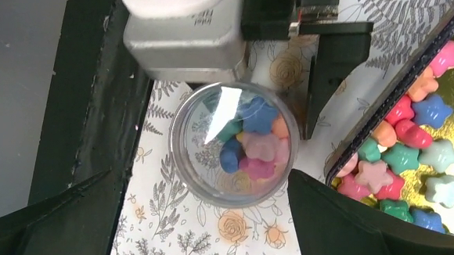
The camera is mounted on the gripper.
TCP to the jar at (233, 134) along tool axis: 0.05 m.
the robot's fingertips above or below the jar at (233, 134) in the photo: Below.
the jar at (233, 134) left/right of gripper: Right.
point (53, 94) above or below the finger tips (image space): Above.
